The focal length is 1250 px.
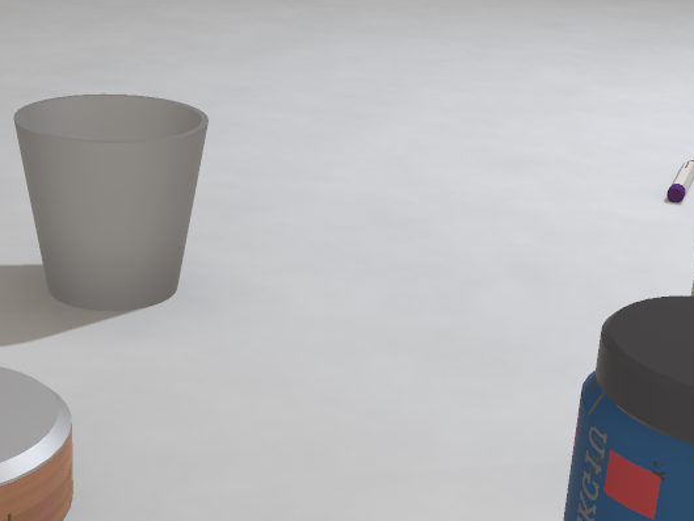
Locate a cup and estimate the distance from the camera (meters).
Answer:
[112,194], 0.536 meters

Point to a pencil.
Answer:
(681,181)

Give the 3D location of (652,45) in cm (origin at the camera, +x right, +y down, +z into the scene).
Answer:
(31.3, -22.0, 127.3)

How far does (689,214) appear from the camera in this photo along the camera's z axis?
2.460 feet

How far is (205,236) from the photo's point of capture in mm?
663

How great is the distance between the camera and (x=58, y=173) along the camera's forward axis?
0.534 meters

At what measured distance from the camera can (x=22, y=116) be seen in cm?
56.0

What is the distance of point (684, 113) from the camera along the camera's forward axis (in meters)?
0.997

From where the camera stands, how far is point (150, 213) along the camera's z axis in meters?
0.547

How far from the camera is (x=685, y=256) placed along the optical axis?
0.679 m

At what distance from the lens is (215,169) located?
2.546 feet

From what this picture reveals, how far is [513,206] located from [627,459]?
443mm

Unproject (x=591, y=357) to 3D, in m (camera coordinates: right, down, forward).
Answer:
(0.107, 0.043, 0.549)
